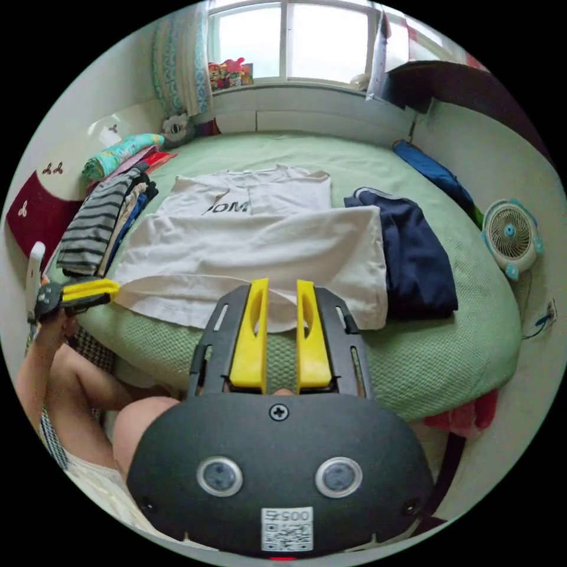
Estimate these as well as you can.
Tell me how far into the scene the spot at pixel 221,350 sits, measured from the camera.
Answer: Approx. 6.9 centimeters
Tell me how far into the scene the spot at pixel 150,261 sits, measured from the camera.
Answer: Approx. 29.5 centimeters
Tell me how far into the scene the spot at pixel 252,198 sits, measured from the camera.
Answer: Approx. 37.0 centimeters
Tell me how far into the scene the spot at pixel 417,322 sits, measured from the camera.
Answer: Approx. 22.0 centimeters
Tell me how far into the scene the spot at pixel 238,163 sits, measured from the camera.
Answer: Approx. 54.3 centimeters
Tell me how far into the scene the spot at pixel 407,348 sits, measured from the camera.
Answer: Approx. 19.9 centimeters
